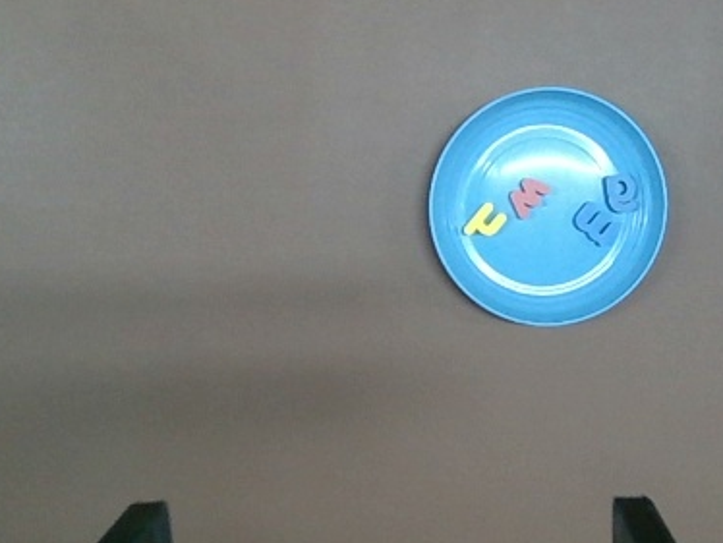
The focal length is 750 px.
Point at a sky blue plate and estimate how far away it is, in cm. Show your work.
Position in the image: (548, 186)
Edges: (548, 87), (548, 325)
Size in pixels = 325 - 87 = 238 px
Physical size ≈ 19.8 cm
Distance = focal length · physical size / size in pixels = 750 · 19.8 / 238 = 62.4 cm
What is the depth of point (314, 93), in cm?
63.2
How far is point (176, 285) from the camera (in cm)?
64.1
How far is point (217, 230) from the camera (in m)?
0.638
